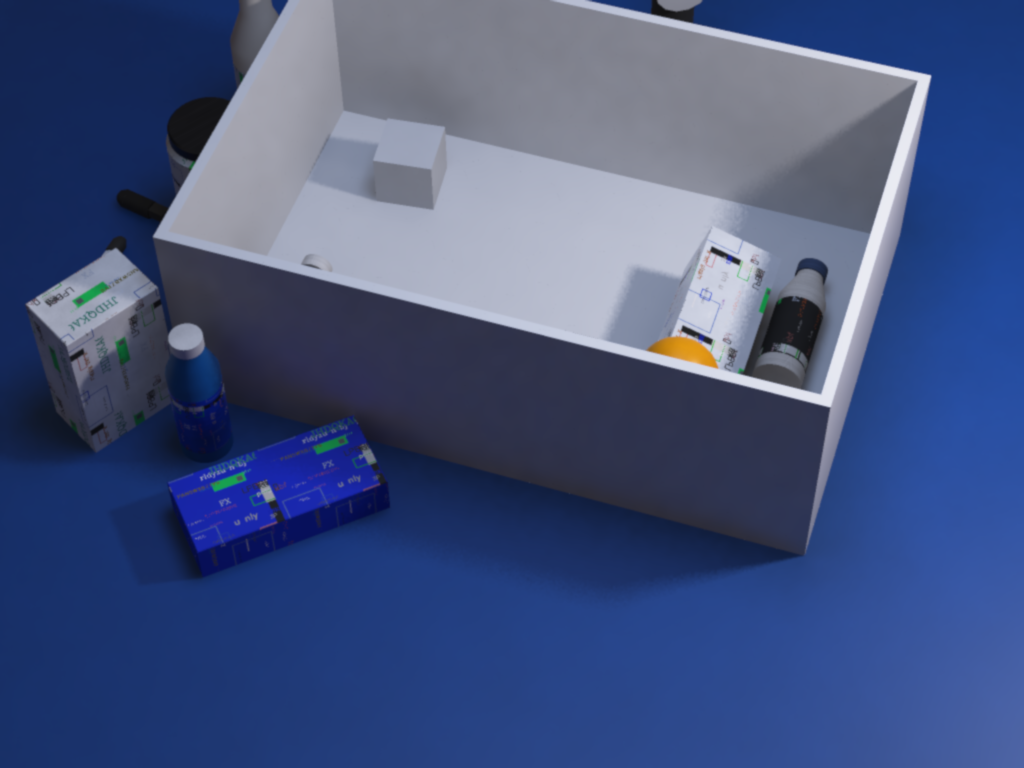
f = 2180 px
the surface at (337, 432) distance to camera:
6.5 feet.
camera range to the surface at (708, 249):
6.7 feet.
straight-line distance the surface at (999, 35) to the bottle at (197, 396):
3.2 feet.
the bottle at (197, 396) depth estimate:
6.3 feet.
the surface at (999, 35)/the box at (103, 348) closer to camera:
The box at (103, 348).
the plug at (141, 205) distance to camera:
7.2 feet.
